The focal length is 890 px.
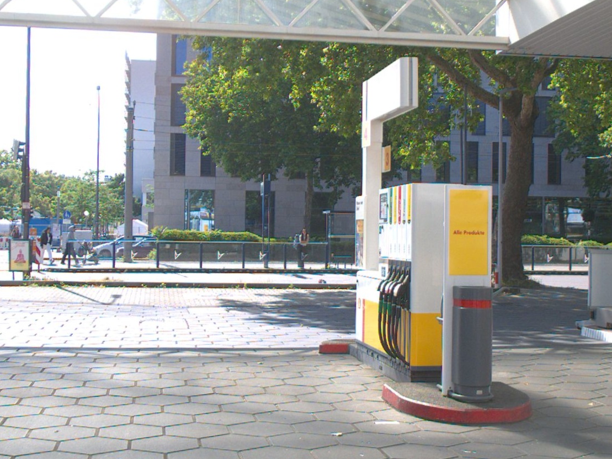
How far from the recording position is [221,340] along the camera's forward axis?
12693 millimetres

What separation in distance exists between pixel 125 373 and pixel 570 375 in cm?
481

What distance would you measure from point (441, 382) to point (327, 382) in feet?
4.03

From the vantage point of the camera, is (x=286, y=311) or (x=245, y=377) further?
(x=286, y=311)

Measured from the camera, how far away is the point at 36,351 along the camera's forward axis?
36.4 ft

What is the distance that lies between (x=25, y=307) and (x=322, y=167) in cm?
4436

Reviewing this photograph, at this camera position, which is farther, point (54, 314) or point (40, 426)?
point (54, 314)

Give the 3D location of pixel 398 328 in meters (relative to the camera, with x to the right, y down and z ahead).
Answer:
(0.91, 0.93, 8.78)

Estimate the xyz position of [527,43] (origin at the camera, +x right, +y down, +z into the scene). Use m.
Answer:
(4.19, -3.35, 16.88)

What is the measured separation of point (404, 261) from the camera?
9073 millimetres

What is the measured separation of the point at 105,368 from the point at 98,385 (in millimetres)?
1053

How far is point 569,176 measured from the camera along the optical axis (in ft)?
256

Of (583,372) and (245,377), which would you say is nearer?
(245,377)

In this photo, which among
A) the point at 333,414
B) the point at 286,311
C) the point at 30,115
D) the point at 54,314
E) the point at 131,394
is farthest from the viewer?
the point at 30,115

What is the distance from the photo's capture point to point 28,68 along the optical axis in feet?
86.3

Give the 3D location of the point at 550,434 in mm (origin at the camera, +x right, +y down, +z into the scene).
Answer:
(1880, 1501, 6894)

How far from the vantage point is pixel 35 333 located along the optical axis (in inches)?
513

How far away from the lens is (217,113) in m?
61.0

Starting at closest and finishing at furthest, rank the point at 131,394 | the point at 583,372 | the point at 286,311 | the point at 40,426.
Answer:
the point at 40,426 → the point at 131,394 → the point at 583,372 → the point at 286,311

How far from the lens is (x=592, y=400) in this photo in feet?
27.2

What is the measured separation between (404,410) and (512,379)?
91.4 inches

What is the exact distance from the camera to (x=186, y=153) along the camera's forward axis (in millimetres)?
73453

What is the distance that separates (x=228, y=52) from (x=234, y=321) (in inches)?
392
